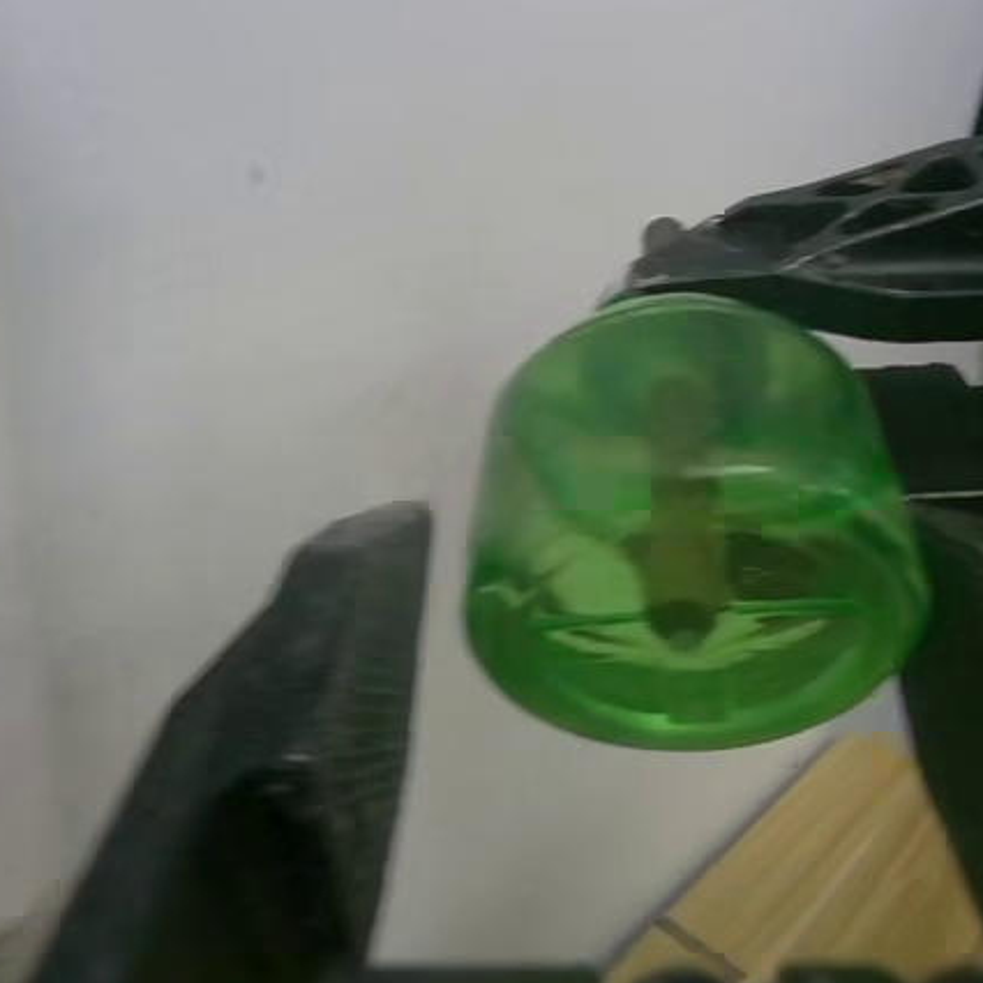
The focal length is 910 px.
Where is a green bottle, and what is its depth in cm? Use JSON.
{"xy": [698, 578], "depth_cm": 8.3}
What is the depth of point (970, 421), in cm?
12.7
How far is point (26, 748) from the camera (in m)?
0.154
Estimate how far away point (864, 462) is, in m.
0.085
